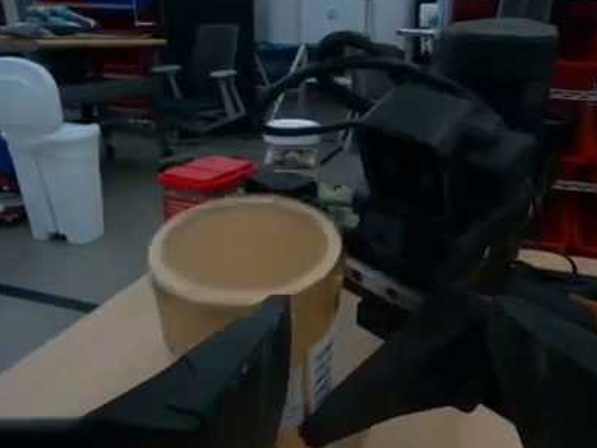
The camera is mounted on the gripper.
please estimate depth for the spot at (9, 227)
Answer in a sentence.
Answer: The depth is 2.99 metres.
distance camera the spot at (527, 441)
Tell me briefly.
Answer: Around 0.09 metres.
Q: distance between the spot at (369, 25) and the spot at (9, 227)? Answer in a sentence.
Answer: It's about 3.44 metres.
Is it the case that the spot at (94, 70) lies farther from the camera than the spot at (470, 126)? Reply YES or NO.
Answer: YES
Between the spot at (474, 362) and the spot at (207, 129), which is further from where the shot was taken? Tell me briefly.
Answer: The spot at (207, 129), I'd say.
Estimate depth: the spot at (369, 25). Tell me briefly.
Answer: Somewhere near 4.65 metres.
The spot at (94, 70) is how far from the spot at (527, 441)? Tell me briefly.
Answer: 4.66 metres or so.
